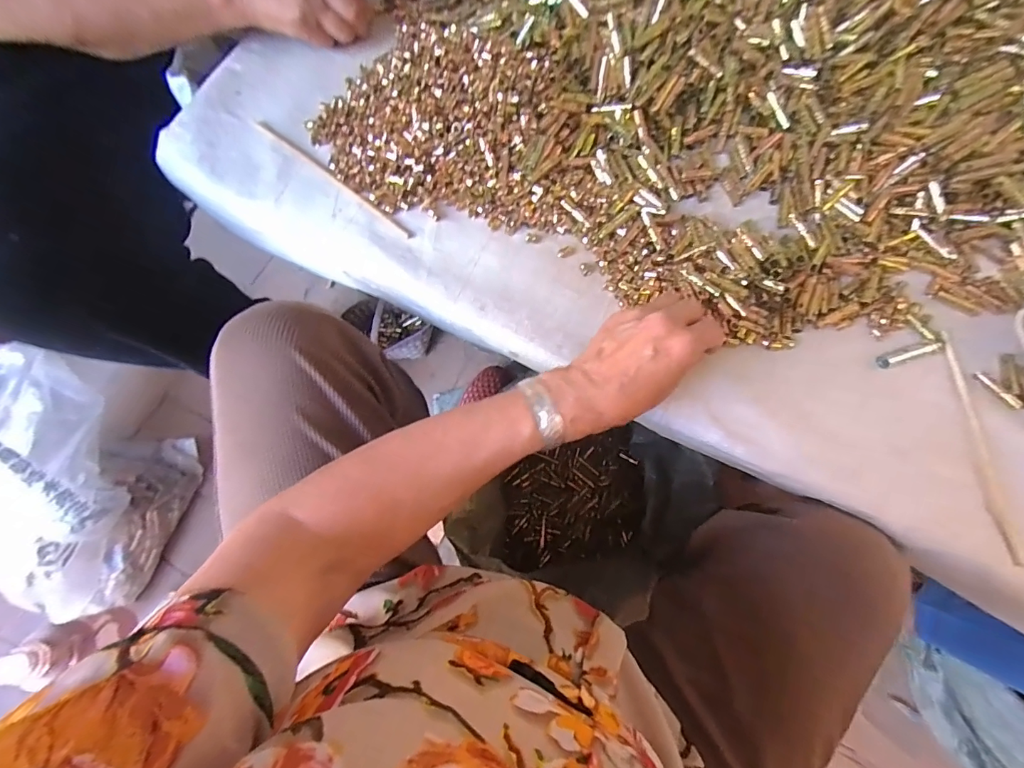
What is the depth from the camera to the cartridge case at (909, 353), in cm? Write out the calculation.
Edges: (876, 364), (941, 342)
Physical size parallel to the image plane ≈ 6.2 cm
Apparent size = √((941 - 876)² + (364 - 342)²) = 69 px
Focal length ≈ 440 px
Distance from the camera = focal length × physical size / apparent size = 440 × 6.2 / 69 = 39.5 cm
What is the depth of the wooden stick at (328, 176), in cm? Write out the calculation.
Edges: (257, 122), (410, 237)
Physical size parallel to the image plane ≈ 19.3 cm
Apparent size = √((410 - 257)² + (237 - 122)²) = 191 px
Distance from the camera = focal length × physical size / apparent size = 440 × 19.3 / 191 = 44.5 cm
